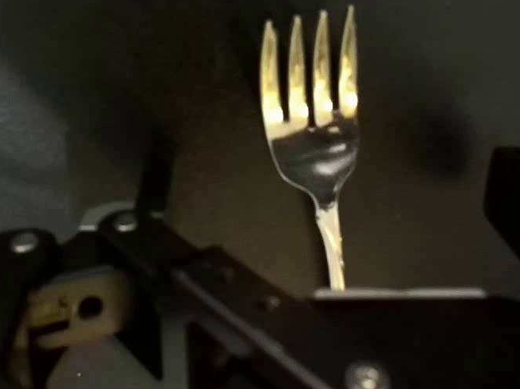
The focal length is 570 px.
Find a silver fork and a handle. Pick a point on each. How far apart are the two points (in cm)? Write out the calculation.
Silver fork: at (311, 145), depth ~ 16.0 cm
Handle: at (329, 223), depth ~ 17.1 cm
Gap across the image ~ 2.5 cm
Depth gap = 17.1 - 16.0 = 1.1 cm
Straight-line distance = sqrt(gap across the image**2 + depth gap**2) = sqrt(2.5**2 + 1.1**2) = 2.7 cm
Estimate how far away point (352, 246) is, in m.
0.17
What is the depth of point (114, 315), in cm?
11.6
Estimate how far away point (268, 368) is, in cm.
7.5
